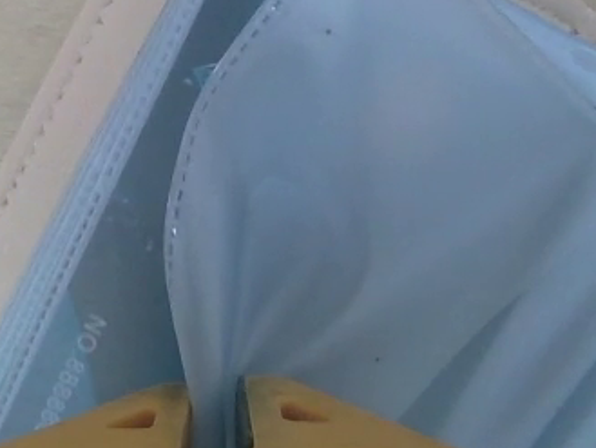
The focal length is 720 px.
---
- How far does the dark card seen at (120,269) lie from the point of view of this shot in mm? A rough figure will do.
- 103mm
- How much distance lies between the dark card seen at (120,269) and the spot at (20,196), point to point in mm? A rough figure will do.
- 21mm
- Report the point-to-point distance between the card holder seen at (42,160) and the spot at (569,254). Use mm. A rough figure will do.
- 77mm
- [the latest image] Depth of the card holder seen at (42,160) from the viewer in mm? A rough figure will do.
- 106mm
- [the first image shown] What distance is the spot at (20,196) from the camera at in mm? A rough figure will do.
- 108mm
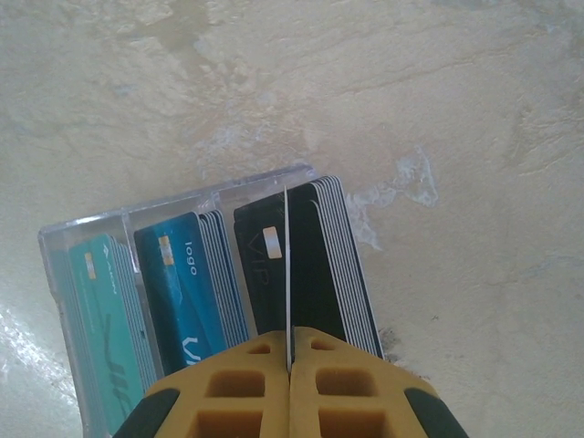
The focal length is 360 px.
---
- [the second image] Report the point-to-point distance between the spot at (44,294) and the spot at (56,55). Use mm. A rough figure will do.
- 116mm
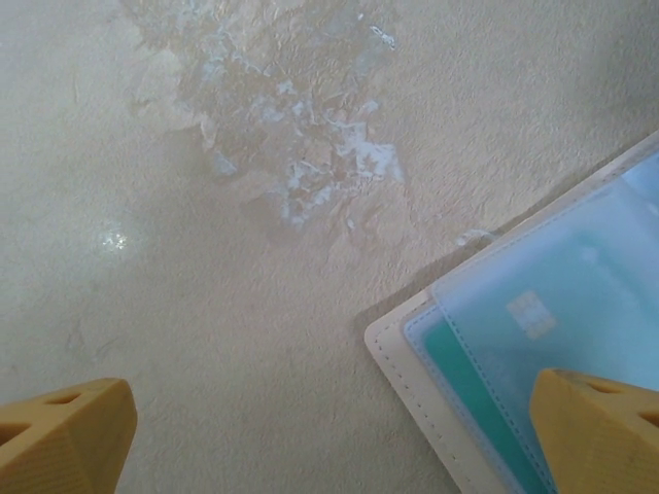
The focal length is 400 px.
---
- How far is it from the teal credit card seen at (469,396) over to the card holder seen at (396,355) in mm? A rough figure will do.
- 21mm
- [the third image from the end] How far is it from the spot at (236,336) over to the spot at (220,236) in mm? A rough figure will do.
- 13mm
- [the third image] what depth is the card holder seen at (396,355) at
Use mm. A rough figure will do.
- 110mm
